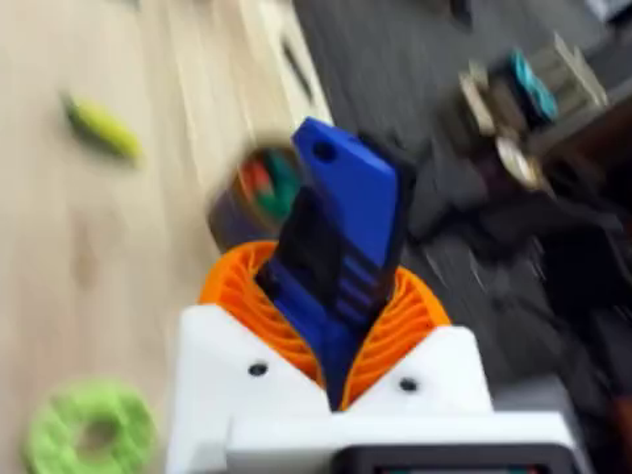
Operator: How far off is the blue screwdriver at pixel (339, 257) from point (557, 174)?
(A) 130.5 inches (B) 81.6 inches
Robot: (A)
Operator: Please give distance of point (138, 440) from point (304, 310).
(A) 5.6 inches (B) 11.7 inches (C) 2.7 inches
Robot: (B)
Operator: Tell which is farther away: point (112, 452) or the blue screwdriver at pixel (339, 257).
(A) the blue screwdriver at pixel (339, 257) (B) point (112, 452)
Robot: (B)
Operator: What depth does the camera see point (489, 113) at?
(A) 306.9 inches (B) 194.9 inches (C) 123.8 inches (D) 483.4 inches
Robot: (C)
Operator: Compute the depth of point (304, 310) in camera coordinates.
(A) 6.9 inches (B) 3.6 inches
Robot: (A)
Operator: Camera-to-point (561, 317) range?
(A) 151.1 inches (B) 101.6 inches (C) 224.6 inches
Robot: (B)
